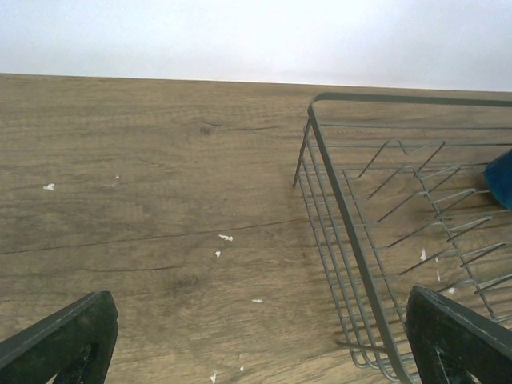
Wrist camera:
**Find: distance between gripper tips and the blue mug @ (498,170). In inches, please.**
17.3 inches.

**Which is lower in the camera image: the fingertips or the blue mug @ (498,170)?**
The fingertips.

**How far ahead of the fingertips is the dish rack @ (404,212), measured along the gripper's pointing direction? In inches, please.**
10.9 inches.

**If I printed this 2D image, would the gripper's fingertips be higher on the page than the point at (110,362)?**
Yes.

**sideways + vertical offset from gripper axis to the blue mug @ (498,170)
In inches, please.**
12.2 inches to the right, then 2.7 inches down.

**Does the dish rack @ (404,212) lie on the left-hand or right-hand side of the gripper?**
Right.

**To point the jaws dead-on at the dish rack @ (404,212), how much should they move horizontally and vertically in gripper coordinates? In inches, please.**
7.2 inches to the right, then 4.5 inches down.

